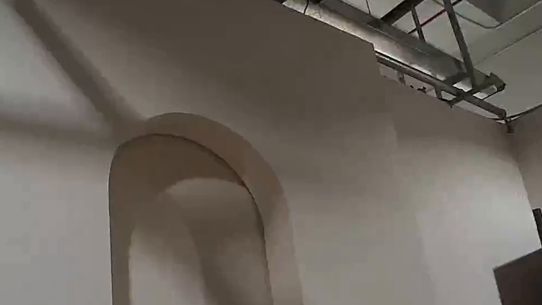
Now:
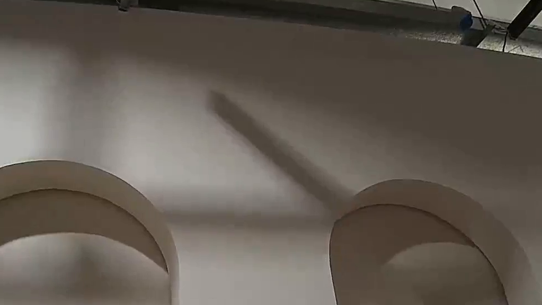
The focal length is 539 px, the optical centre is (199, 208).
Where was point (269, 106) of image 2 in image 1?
[73, 15]
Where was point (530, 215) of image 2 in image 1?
[296, 166]
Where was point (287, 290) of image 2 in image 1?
[63, 204]
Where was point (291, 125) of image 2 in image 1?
[92, 40]
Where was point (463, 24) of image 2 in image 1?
out of view
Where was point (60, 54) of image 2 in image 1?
out of view
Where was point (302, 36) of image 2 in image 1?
out of view
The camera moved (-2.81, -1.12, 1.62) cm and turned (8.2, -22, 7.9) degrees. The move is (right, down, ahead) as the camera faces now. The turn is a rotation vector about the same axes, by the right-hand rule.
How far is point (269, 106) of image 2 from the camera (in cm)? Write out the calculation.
Match in image 1: (73, 15)
Lens distortion: small
Corrected for the turn = (73, 15) rotated by (-8.2, 22, -7.9) degrees = (265, 106)
Shift in x = 265 - 269 = -4 px, too small to triangulate
Estimated depth: about 204.1 cm
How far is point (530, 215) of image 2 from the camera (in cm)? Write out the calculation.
Match in image 1: (296, 166)
Lens distortion: too large to triangulate
Estimated depth: about 198.2 cm
